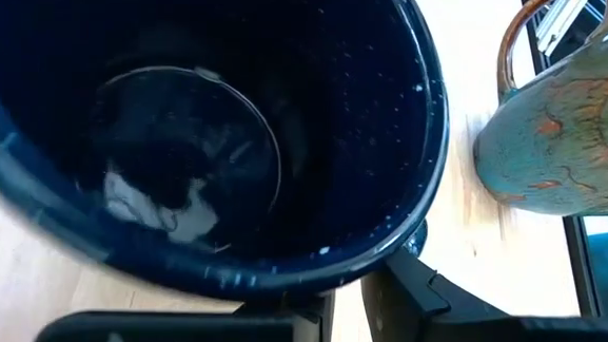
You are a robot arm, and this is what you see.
Find the distance between point 242,46 and the camera. I need it in inches.
Answer:
Looks like 5.5 in.
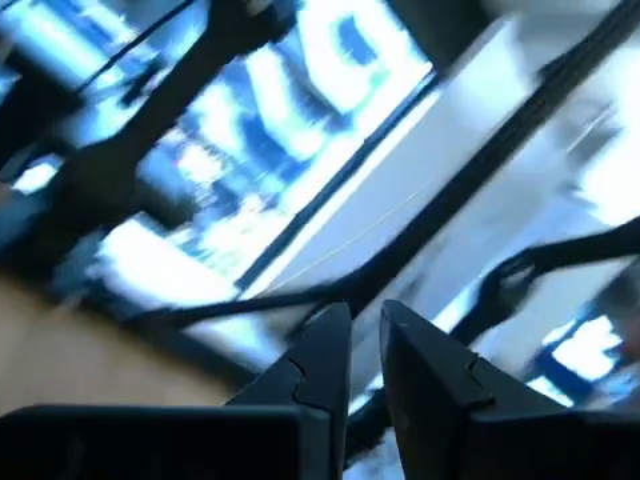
Find the distance between point 16,402 and the camera. I need it in inches.
Answer:
Looks like 12.8 in.
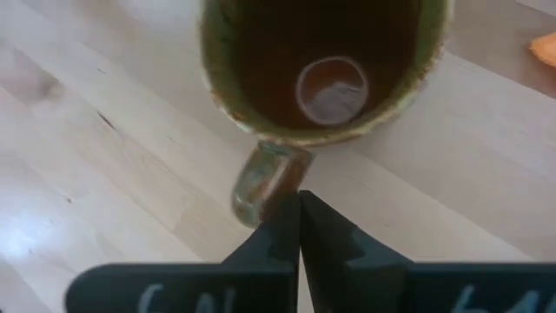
Find the distance between point 120,21 and the camera. I need it in inches.
Answer:
Looks like 11.8 in.
